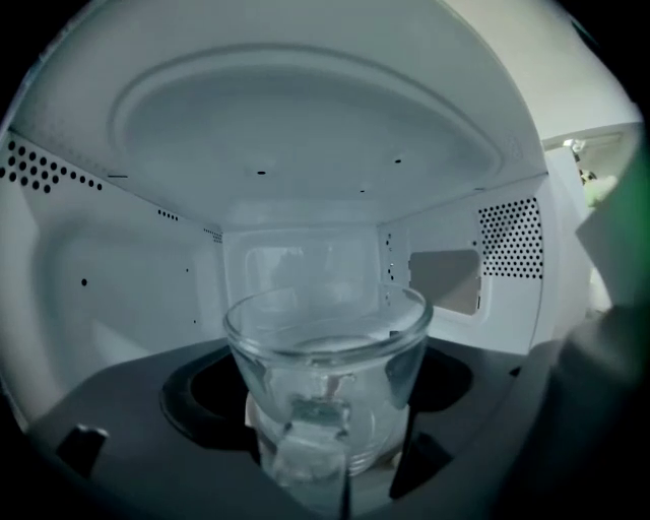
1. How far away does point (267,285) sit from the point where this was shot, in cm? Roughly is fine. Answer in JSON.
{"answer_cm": 26}
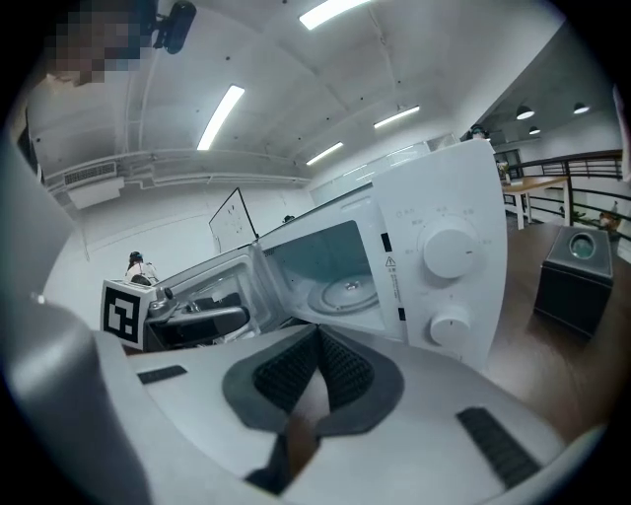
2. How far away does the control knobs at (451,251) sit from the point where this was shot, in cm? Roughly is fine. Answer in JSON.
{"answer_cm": 8}
